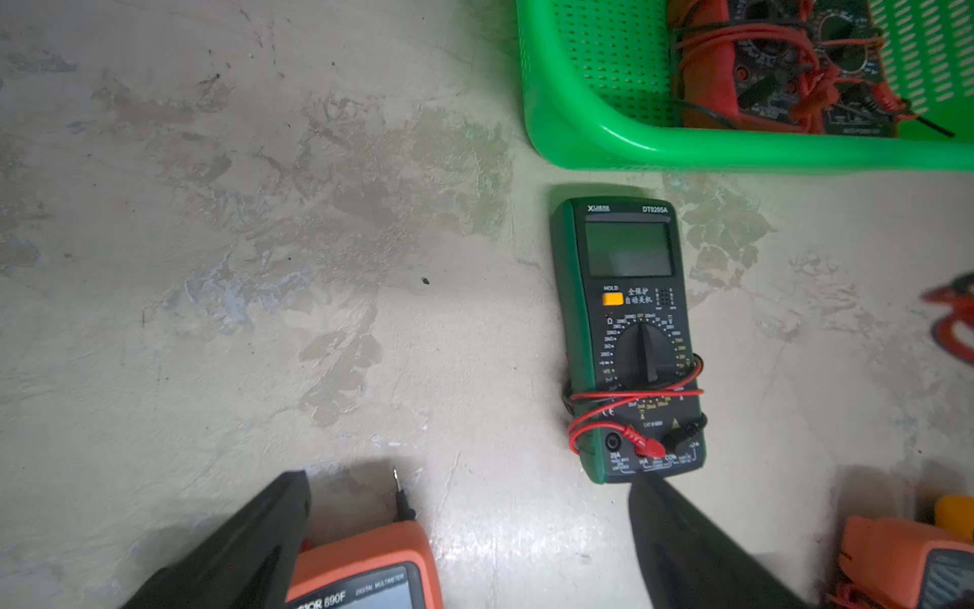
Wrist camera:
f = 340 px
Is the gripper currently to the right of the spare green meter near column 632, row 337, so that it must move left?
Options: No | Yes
No
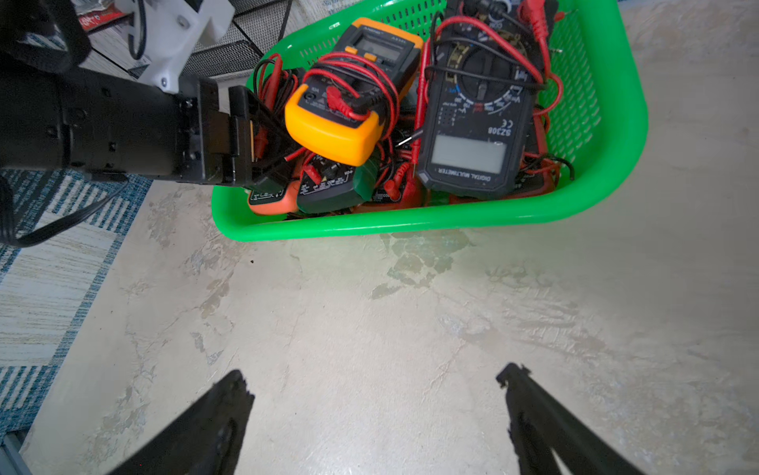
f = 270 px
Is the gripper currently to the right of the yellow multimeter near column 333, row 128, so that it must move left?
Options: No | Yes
Yes
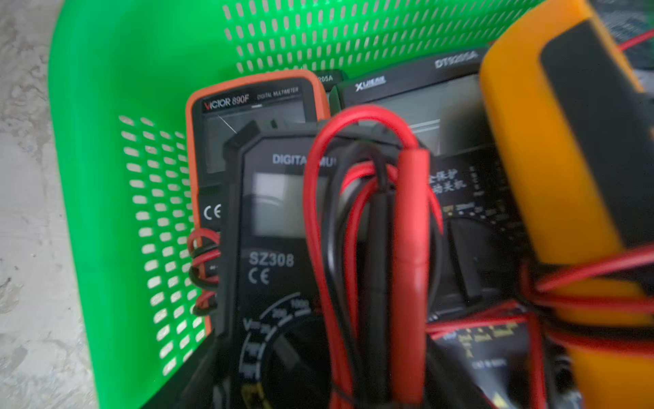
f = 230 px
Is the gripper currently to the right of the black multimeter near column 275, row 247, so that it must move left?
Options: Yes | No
Yes
